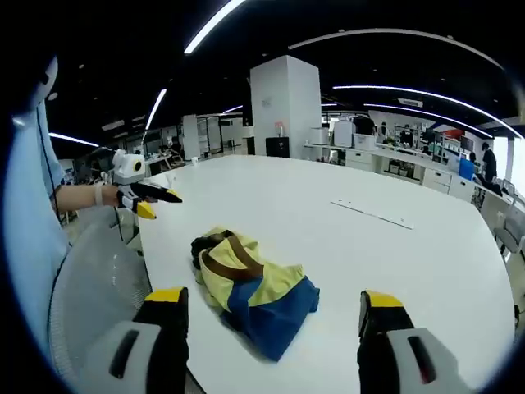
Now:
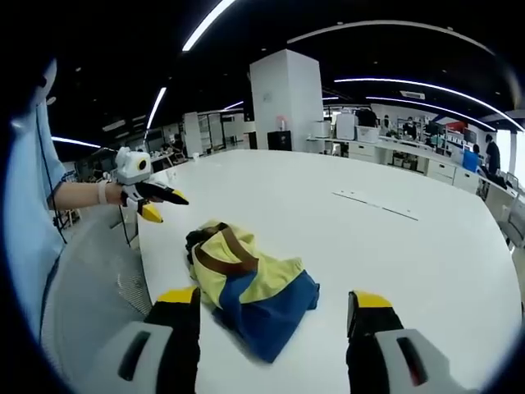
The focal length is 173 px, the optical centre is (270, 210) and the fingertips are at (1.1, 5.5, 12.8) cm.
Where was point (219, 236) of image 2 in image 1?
[225, 243]
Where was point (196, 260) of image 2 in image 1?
[203, 266]
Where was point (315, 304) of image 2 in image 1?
[315, 307]
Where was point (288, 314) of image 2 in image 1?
[291, 317]
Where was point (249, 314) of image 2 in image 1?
[255, 316]
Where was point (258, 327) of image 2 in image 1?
[264, 328]
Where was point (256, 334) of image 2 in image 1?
[262, 335]
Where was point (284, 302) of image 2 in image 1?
[287, 305]
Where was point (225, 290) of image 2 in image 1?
[232, 294]
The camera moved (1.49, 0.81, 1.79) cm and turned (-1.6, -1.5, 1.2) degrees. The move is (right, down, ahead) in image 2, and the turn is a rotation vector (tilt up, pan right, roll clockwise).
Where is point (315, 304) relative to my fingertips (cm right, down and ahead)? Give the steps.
Match in image 1: (315, 307)
Lens distortion: too large to triangulate
Depth ≈ 20.6 cm
Right of the camera ≈ 6.1 cm
Down from the camera ≈ 12.8 cm
From the fingertips = (right, down, depth) − fingertips = (6.1, 12.8, 20.6) − (1.1, 5.5, 12.8) = (5.0, 7.3, 7.8) cm
Between the fingers? no
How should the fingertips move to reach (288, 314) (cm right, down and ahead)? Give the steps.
Match in image 1: (291, 317)
Lens distortion: too large to triangulate
Depth ≈ 17.9 cm
Right of the camera ≈ 2.1 cm
Down from the camera ≈ 12.5 cm
From the fingertips = (right, down, depth) − fingertips = (2.1, 12.5, 17.9) − (1.1, 5.5, 12.8) = (1.0, 7.0, 5.1) cm
Between the fingers? no
